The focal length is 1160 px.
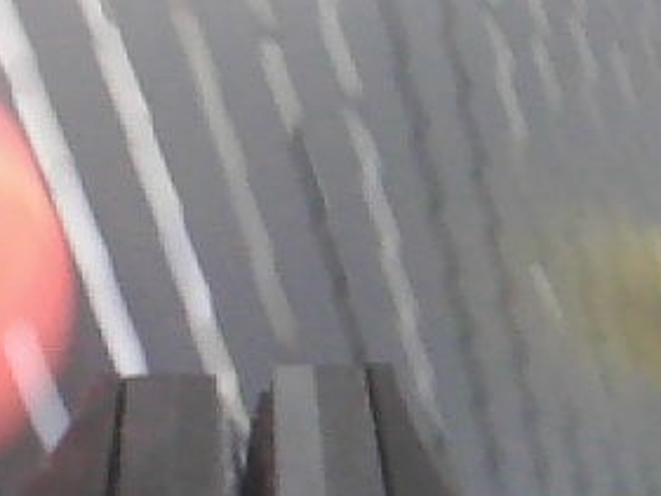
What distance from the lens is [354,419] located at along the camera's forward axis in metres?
0.100

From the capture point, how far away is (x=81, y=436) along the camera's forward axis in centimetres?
9.9

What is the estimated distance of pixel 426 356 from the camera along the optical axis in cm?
24.0

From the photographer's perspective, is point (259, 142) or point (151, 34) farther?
point (259, 142)

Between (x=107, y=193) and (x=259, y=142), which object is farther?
(x=259, y=142)

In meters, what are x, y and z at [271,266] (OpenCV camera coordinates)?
(-0.010, 0.003, 0.206)

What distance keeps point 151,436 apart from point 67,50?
0.087 m

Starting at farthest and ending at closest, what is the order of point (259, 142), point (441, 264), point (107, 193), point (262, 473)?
point (441, 264) → point (259, 142) → point (107, 193) → point (262, 473)

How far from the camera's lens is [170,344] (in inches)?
7.52

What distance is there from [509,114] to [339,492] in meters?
0.174

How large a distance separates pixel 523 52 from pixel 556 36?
1.3cm

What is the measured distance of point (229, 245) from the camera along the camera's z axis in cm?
19.8

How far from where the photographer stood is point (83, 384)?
17.9 centimetres

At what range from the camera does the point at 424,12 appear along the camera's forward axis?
22.7 centimetres

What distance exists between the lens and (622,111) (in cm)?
28.8

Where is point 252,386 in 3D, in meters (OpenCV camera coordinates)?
(-0.014, 0.024, 0.204)

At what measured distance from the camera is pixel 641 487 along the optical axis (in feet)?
1.035

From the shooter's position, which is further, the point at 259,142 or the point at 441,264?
the point at 441,264

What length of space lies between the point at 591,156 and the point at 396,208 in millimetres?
70

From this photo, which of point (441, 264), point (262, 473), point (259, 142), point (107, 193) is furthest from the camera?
point (441, 264)

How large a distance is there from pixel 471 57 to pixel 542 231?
4.8 cm

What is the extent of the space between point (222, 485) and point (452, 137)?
15.8 centimetres

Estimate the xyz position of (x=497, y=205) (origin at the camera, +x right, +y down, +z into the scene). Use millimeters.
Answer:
(36, -9, 255)
